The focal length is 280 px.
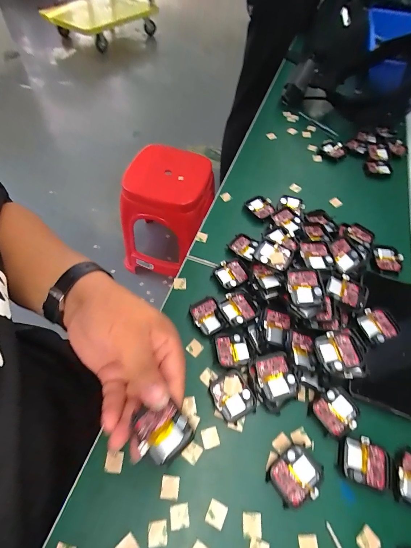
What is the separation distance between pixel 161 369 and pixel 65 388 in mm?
198

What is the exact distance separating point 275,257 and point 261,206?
0.417 feet

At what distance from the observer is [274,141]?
556mm

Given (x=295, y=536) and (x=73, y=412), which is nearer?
(x=295, y=536)

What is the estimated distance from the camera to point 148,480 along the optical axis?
251 mm

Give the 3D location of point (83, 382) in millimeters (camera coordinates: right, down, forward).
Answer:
(-168, 150, 386)

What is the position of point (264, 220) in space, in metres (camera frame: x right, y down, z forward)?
(0.087, -0.080, 0.414)

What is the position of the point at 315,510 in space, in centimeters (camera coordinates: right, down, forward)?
(9.5, 20.5, 24.2)

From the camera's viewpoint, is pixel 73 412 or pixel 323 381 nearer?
pixel 323 381

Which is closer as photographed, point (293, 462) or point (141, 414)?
point (141, 414)

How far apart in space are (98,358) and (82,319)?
39mm

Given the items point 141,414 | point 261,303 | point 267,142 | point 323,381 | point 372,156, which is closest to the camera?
point 141,414

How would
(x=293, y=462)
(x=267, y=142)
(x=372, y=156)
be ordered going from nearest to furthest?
(x=293, y=462)
(x=372, y=156)
(x=267, y=142)

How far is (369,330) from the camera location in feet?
1.038

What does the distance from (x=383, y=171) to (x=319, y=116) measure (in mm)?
233

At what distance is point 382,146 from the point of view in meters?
0.505

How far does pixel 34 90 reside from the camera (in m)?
2.126

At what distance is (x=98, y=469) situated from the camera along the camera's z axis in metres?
0.253

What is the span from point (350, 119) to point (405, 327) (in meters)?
0.432

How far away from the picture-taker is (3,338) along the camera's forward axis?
0.783 ft

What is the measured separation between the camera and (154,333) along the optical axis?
249 millimetres

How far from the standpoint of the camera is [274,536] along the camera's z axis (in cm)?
23.4

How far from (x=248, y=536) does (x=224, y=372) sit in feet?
0.435
